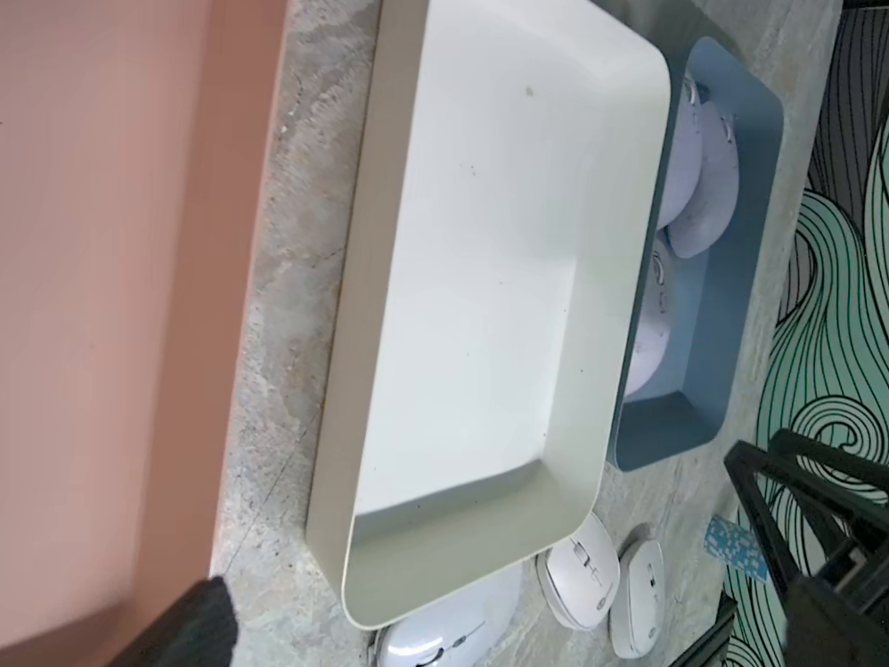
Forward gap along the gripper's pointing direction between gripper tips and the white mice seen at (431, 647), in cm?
13.0 centimeters.
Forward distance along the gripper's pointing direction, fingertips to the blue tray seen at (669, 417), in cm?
Approx. 32.2 centimeters.
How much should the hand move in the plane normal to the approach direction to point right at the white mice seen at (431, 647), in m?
Shift 0.039 meters to the left and 0.219 meters down.
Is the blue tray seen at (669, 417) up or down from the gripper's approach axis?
In the gripper's frame, the vertical direction toward the blue tray seen at (669, 417) is down.
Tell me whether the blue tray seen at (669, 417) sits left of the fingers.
No
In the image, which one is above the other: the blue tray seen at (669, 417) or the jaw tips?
The blue tray seen at (669, 417) appears above the jaw tips in the image.
